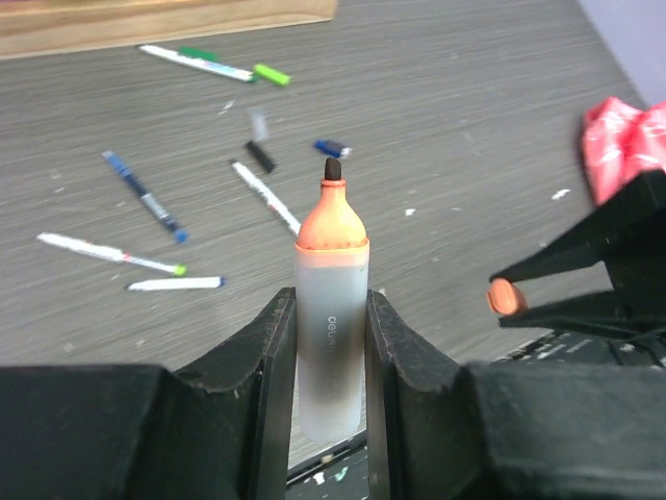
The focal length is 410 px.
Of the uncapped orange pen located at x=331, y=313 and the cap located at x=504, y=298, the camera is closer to the uncapped orange pen.
